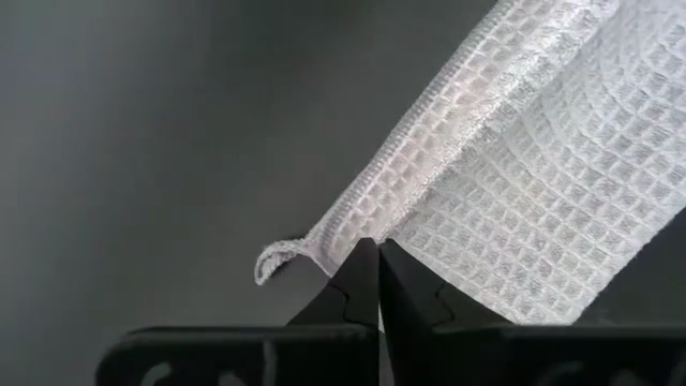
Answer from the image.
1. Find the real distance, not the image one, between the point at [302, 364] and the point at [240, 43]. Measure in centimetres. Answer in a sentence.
A straight line from the point at [302, 364] to the point at [240, 43] would be 18 cm long.
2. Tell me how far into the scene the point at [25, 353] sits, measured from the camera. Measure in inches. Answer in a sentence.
The distance between the lens and the point at [25, 353] is 8 in.
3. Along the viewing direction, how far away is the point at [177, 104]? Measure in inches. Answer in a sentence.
The distance between the lens and the point at [177, 104] is 7 in.
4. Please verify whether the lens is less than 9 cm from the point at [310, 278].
no
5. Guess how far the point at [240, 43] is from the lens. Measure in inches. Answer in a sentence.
The distance between the lens and the point at [240, 43] is 7 in.
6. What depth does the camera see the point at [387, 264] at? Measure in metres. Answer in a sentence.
The depth of the point at [387, 264] is 0.09 m.
